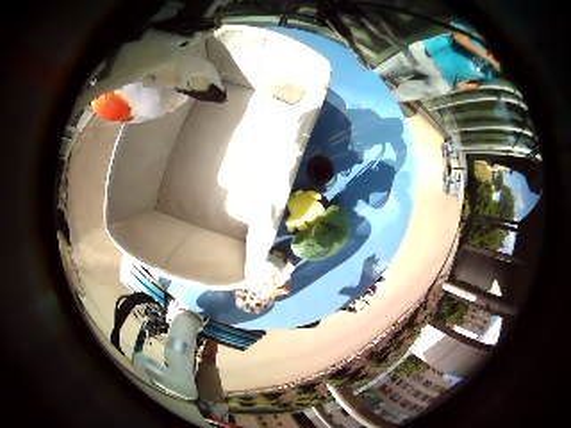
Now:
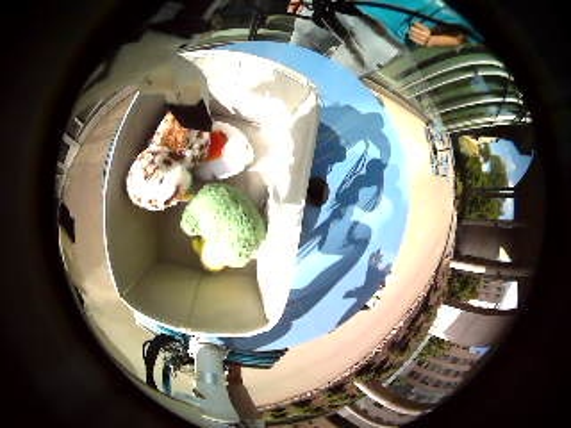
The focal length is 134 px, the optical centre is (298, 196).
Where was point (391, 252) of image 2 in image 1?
[386, 258]
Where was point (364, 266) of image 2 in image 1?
[359, 265]
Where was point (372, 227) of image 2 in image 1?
[372, 225]
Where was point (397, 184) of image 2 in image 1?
[406, 190]
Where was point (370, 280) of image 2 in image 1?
[363, 282]
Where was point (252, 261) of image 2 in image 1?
[244, 225]
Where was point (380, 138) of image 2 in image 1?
[398, 142]
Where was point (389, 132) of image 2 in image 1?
[407, 140]
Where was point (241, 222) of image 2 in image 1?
moved
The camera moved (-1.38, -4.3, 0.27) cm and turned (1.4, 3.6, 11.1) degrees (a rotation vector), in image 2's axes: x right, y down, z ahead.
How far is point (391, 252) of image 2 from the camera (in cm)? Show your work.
Same point in image 1: (386, 258)
Lens distortion: too large to triangulate
Depth by eye ~ 47.8 cm
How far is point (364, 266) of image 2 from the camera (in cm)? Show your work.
Same point in image 1: (359, 265)
Lens distortion: too large to triangulate
Depth by eye ~ 40.8 cm
